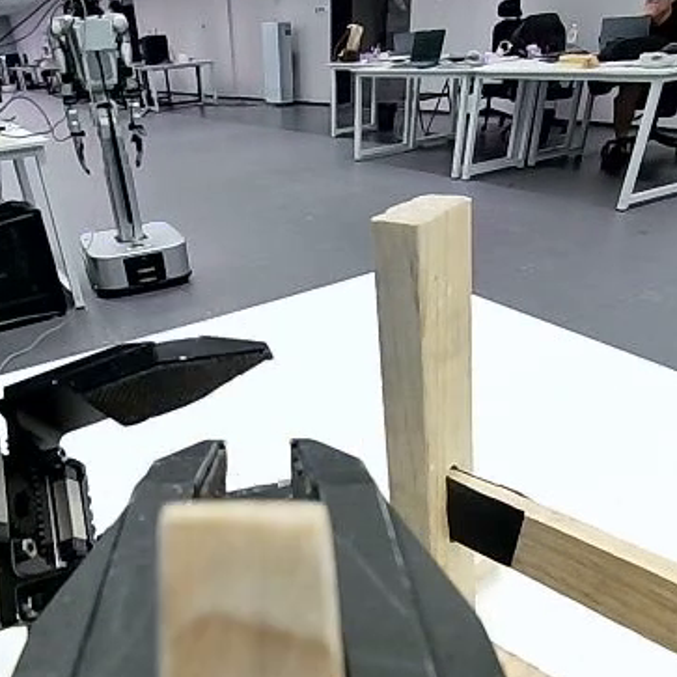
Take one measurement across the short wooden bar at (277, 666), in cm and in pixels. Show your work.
Real span: about 1.9 cm
Edges: (157, 666), (344, 666)
Span in pixels = 344 - 157 = 187 px
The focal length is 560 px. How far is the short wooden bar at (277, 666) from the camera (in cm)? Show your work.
Depth = focal length * real span / span in pixels = 560 * 1.9 / 187 = 5.7 cm
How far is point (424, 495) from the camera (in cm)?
20.6
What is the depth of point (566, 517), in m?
0.189
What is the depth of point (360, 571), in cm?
6.6
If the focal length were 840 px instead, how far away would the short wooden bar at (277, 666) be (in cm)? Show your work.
Depth = focal length * real span / span in pixels = 840 * 1.9 / 187 = 8.5 cm
